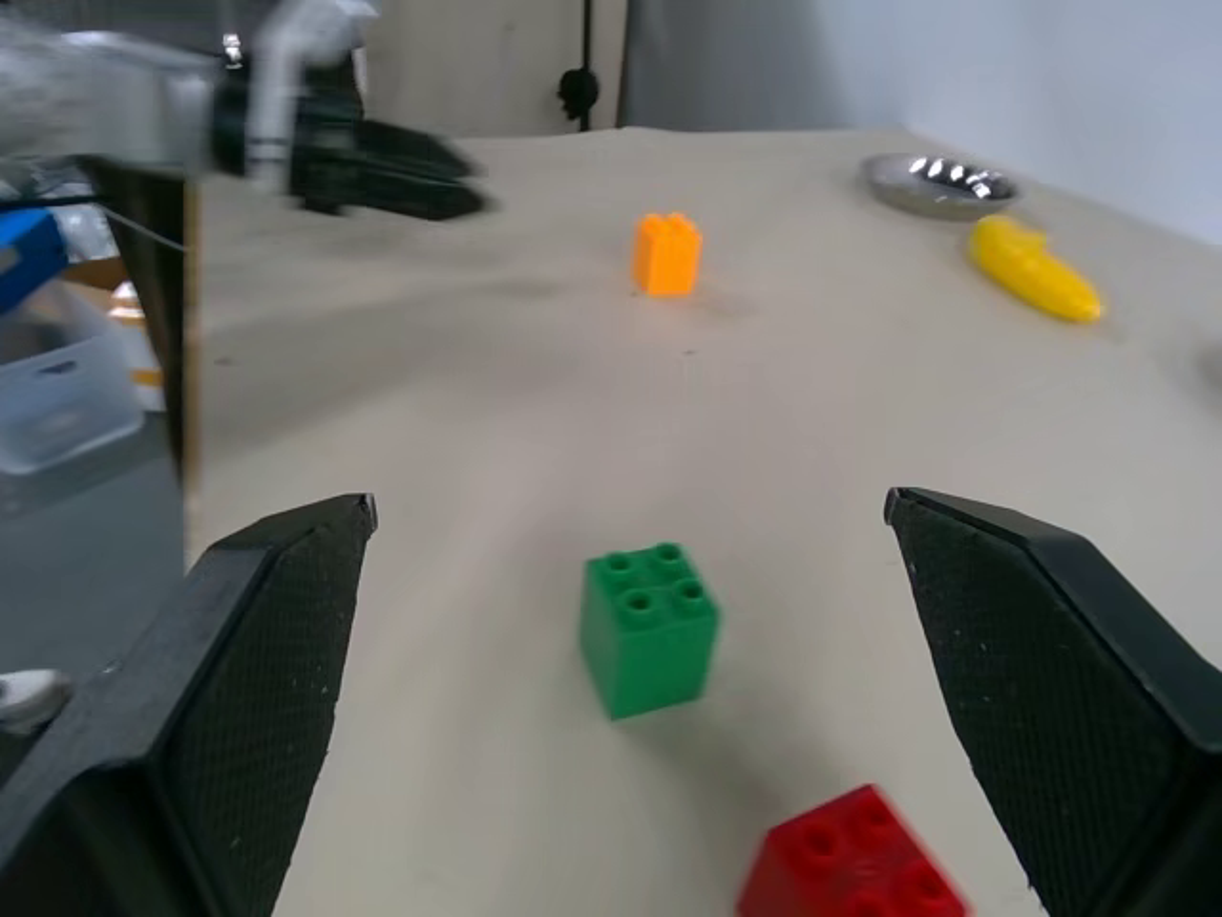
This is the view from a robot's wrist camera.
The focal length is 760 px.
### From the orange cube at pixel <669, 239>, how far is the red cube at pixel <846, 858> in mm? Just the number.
369

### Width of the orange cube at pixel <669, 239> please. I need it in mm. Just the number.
40

